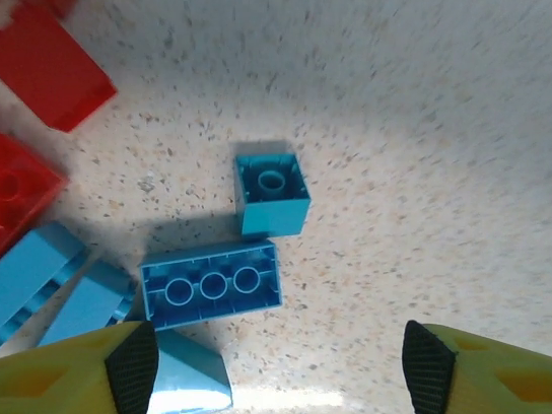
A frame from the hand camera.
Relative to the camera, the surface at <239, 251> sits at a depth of 7.4 in.
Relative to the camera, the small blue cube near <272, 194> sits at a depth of 7.5 in.
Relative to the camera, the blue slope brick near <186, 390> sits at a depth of 7.0 in.
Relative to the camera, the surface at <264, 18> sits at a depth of 8.0 in.
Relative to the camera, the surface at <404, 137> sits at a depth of 9.1 in.
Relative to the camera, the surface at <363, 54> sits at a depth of 8.7 in.
